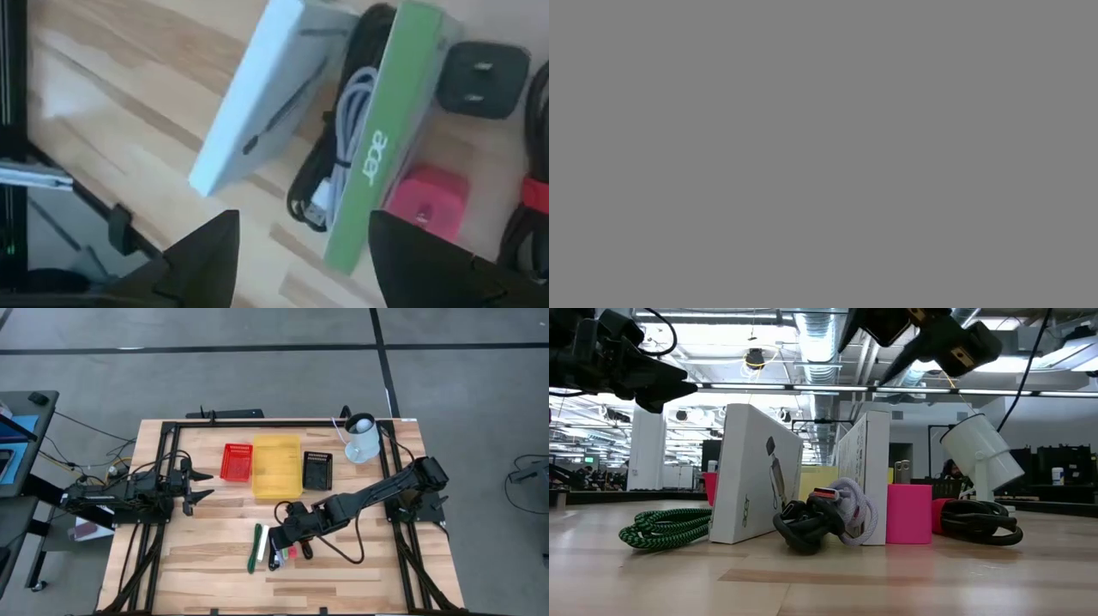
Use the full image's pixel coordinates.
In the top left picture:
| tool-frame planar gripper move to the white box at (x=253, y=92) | 0.8 in left / 1.0 in up |
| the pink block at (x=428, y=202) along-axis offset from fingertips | 2.6 in |
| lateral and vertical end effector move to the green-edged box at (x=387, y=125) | 1.3 in right / 0.8 in up |
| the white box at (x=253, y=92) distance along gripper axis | 3.0 in |
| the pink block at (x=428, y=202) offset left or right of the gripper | 2.7 in right |
